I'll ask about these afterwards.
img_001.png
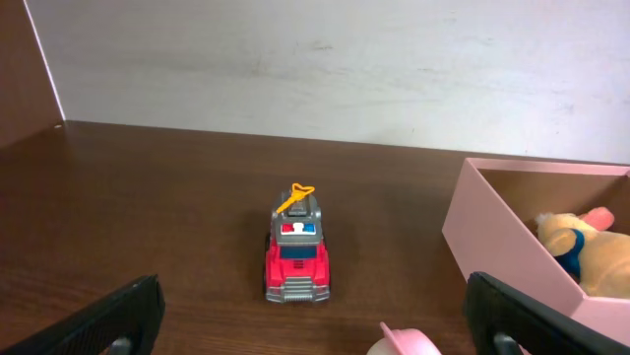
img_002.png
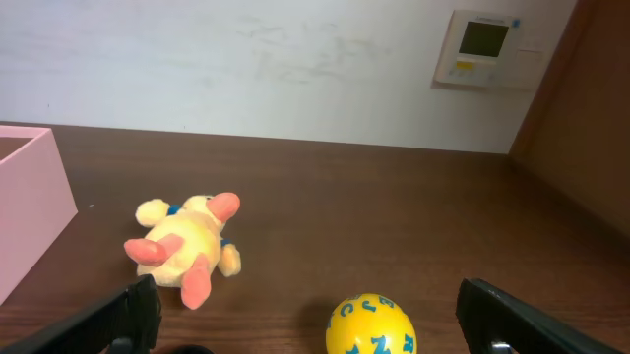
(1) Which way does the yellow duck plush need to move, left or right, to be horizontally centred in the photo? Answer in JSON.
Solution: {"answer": "right"}
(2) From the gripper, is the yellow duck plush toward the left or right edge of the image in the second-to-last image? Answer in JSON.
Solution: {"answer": "right"}
